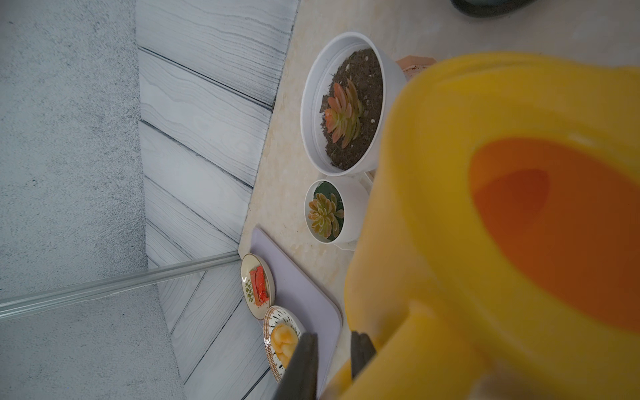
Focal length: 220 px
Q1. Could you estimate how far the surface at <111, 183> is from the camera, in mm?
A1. 492 mm

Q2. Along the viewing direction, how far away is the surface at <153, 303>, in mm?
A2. 642 mm

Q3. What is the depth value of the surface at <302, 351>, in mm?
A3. 72 mm

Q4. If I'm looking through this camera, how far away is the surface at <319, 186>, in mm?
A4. 329 mm

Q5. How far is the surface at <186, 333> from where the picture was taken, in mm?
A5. 615 mm

